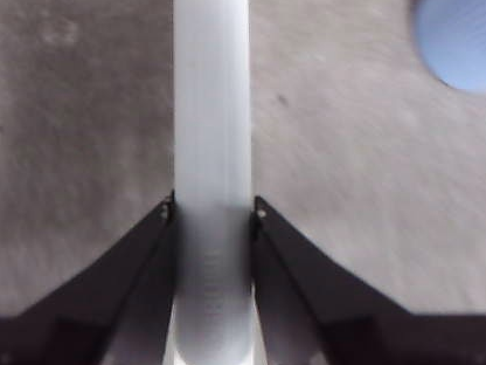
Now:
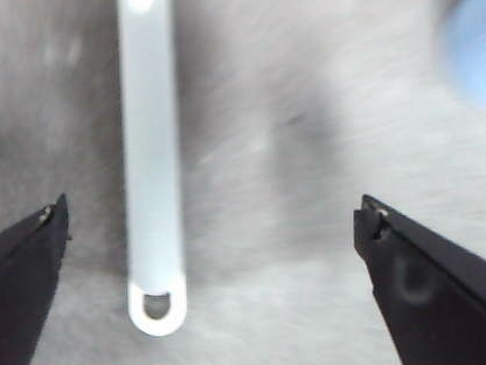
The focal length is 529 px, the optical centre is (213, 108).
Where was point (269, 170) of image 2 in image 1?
[257, 144]
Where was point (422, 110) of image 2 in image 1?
[395, 89]
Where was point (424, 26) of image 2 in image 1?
[396, 12]
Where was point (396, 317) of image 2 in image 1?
on the gripper
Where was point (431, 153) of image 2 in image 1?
[404, 129]
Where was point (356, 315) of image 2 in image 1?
hidden
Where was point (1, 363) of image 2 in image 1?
on the gripper
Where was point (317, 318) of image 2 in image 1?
hidden
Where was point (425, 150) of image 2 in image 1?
[399, 126]
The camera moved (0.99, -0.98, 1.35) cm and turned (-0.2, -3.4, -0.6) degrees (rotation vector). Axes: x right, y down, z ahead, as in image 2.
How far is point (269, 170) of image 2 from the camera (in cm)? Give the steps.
Match in image 1: (257, 144)
Lens distortion: small
Without the rotation = (257, 144) rotated by (0.2, 3.4, 0.6) degrees = (288, 143)
Shift in y = 143 - 170 = -27 px
Pixels from centre = 143 - 108 = 35 px
Depth = (focal length * move down - pixels from centre * move ahead) / shift = (529 * (-0.98) - 35 * 1.35) / (-27) = (-518.42 - 47.25) / (-27) = -565.67 / (-27) = 21.0 cm
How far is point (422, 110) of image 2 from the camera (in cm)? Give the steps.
Match in image 1: (395, 89)
Lens distortion: small
Without the rotation = (395, 89) rotated by (0.2, 3.4, 0.6) degrees = (431, 89)
Shift in y = 89 - 110 = -21 px
Pixels from centre = 89 - 108 = -19 px
Depth = (focal length * move down - pixels from centre * move ahead) / shift = (529 * (-0.98) - (-19) * 1.35) / (-21) = (-518.42 - (-25.65)) / (-21) = -492.77 / (-21) = 23.5 cm
